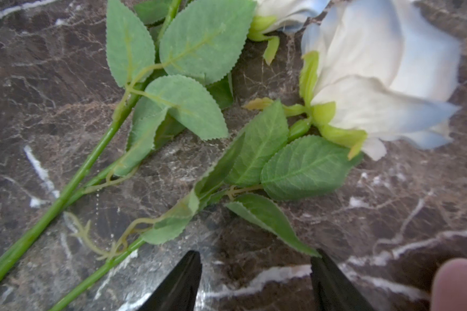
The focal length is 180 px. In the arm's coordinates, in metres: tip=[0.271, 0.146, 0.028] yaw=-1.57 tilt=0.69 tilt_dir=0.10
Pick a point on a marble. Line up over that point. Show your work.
Marble: pixel (418, 208)
Spot straight below the gripper: (255, 251)
Error right in the image ≈ 0.102 m
Error up in the image ≈ 0.027 m
Image right, in the arm's axes = (cos(yaw), sin(yaw)) = (cos(-1.57), sin(-1.57)) = (0.001, -1.000)
Image up, in the arm's axes = (-sin(yaw), cos(yaw)) = (1.000, 0.001)
Move = error right * image right + error up * image up = 0.102 * (0.001, -1.000) + 0.027 * (1.000, 0.001) = (0.027, -0.102) m
New position = tip + move = (0.271, 0.146) + (0.027, -0.102) = (0.298, 0.044) m
Length of the move = sqrt(0.027^2 + (-0.102)^2) = 0.106 m
Lined up before the move (within 0.02 m)? 0.106 >= 0.02, so no
